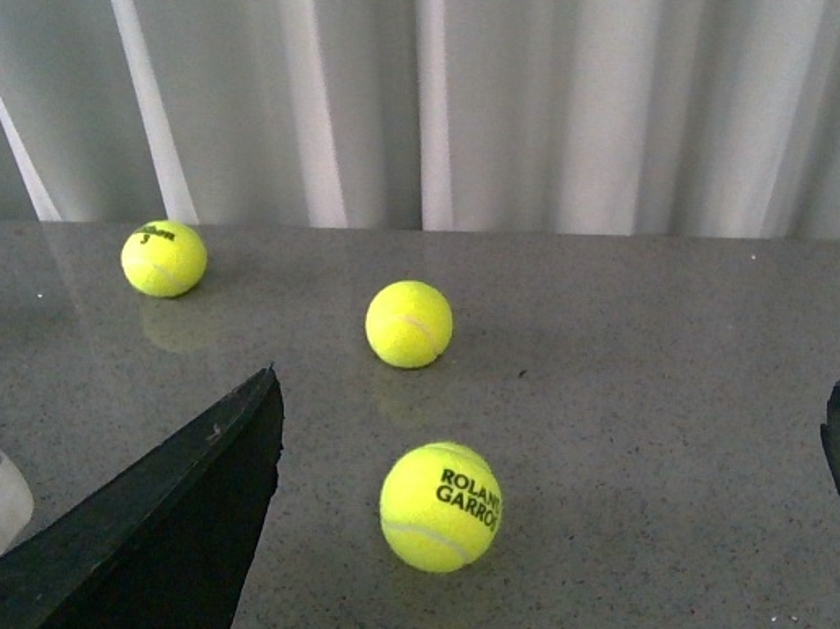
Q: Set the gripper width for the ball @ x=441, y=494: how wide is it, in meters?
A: 0.065 m
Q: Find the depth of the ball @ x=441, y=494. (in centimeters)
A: 34.1 cm
